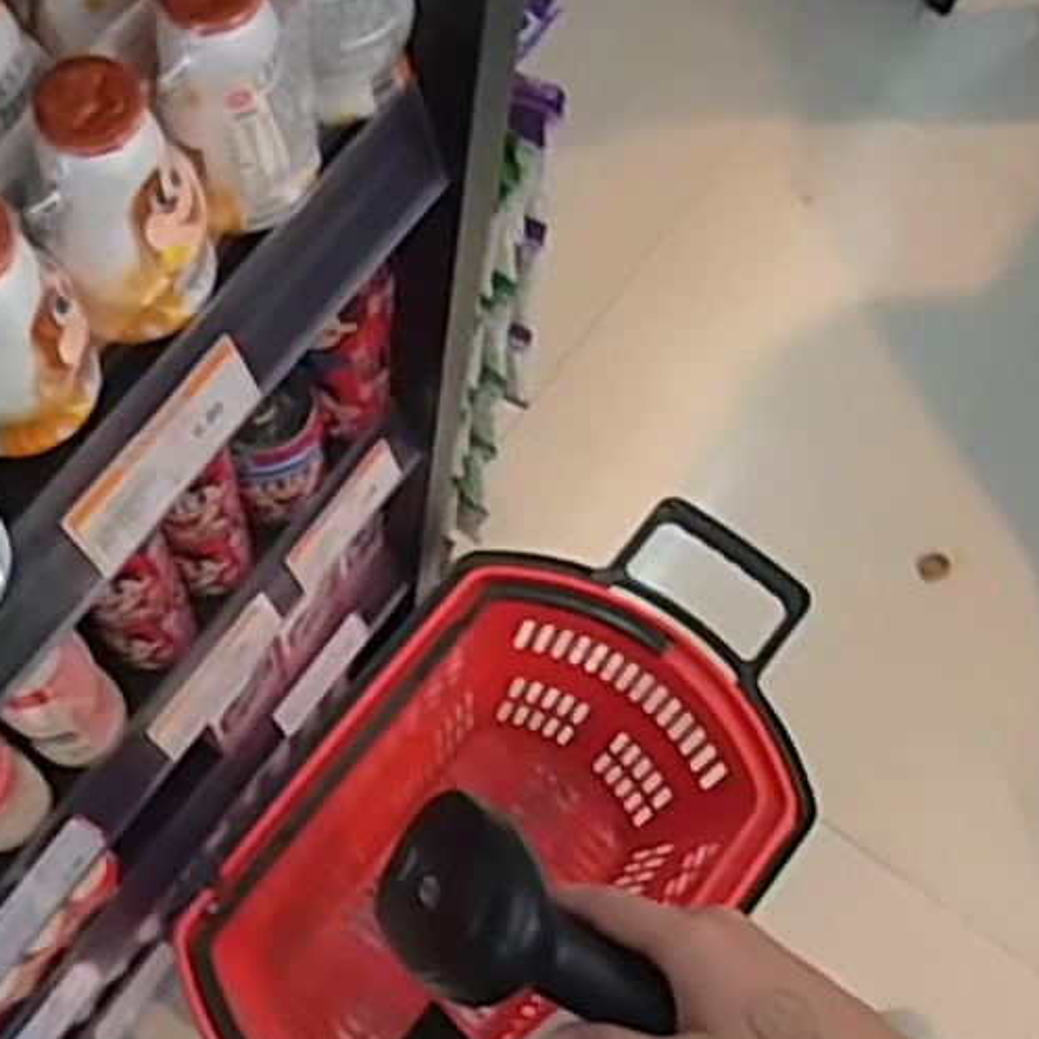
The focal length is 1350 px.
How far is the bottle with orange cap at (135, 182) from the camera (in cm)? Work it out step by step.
Edge pixels: (94, 54), (151, 344)
True span: about 9.8 cm
Apparent span = sqrt((151 - 94)^2 + (344 - 54)^2) = 296 px
Distance from the camera = focal length * true span / apparent span = 1350 * 9.8 / 296 = 44.7 cm
